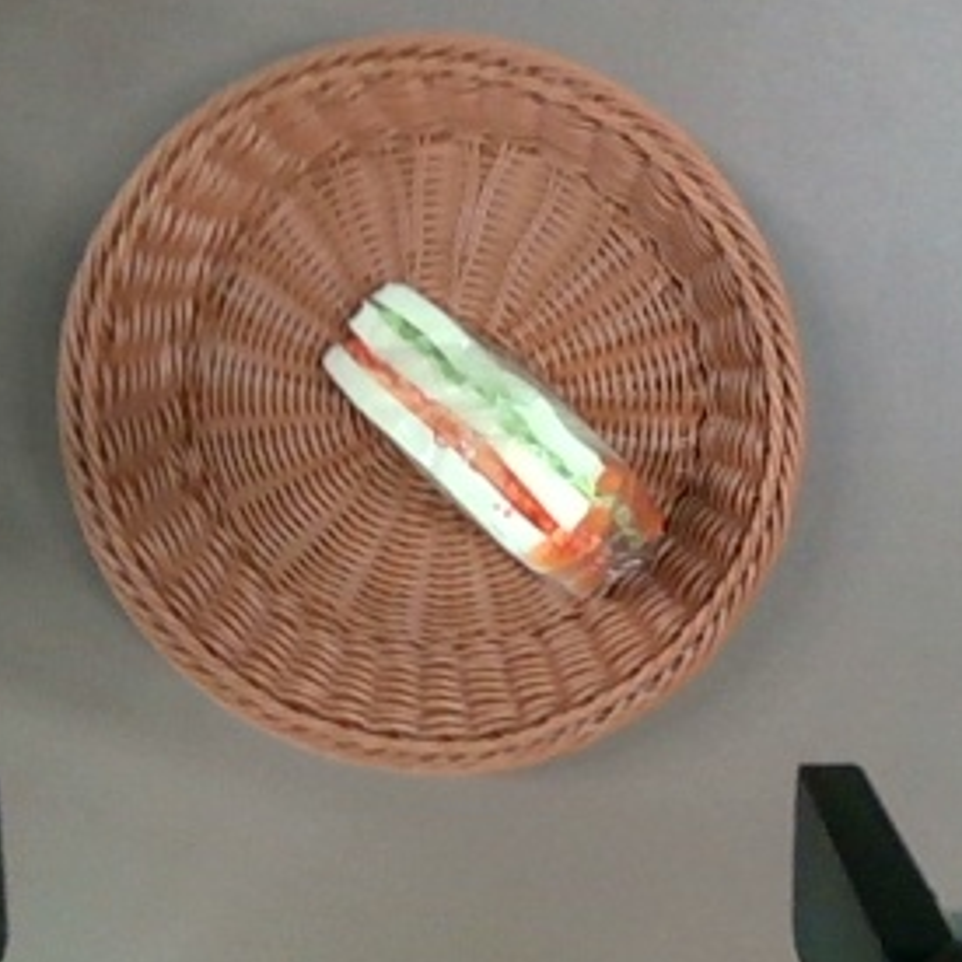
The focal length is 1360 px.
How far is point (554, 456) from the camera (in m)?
0.470
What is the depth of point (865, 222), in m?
0.568
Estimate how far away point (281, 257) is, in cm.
56.6
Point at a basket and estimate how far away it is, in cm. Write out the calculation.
Location: (274, 547)
Endpoints: (61, 404), (802, 404)
Size in the image = 802 - 61 = 741 px
Actual size ≈ 29.0 cm
Distance from the camera = focal length * actual size / size in the image = 1360 * 29.0 / 741 = 53.2 cm
